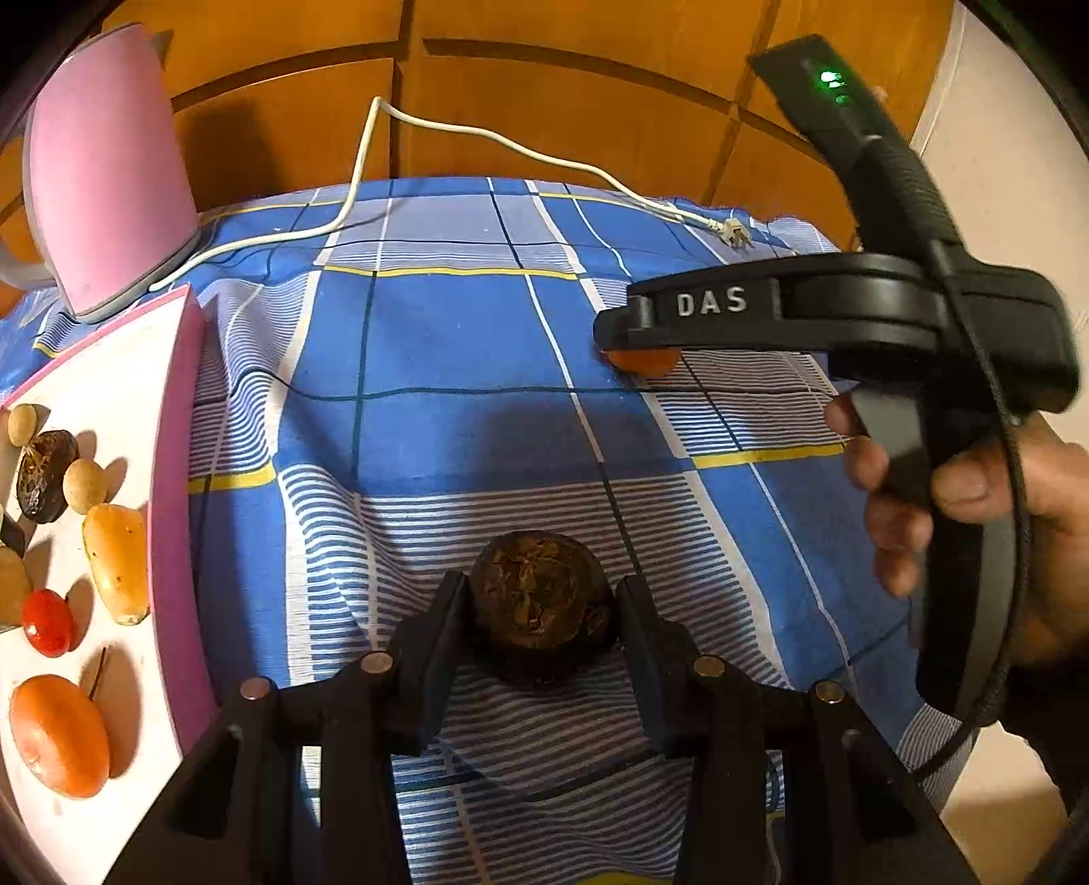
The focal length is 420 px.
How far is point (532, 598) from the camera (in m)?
0.11
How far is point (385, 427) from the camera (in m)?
0.16
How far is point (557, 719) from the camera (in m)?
0.10
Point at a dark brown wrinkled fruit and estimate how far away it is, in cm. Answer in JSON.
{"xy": [542, 603], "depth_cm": 10.6}
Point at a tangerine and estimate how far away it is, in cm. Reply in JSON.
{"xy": [644, 361], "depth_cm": 18.7}
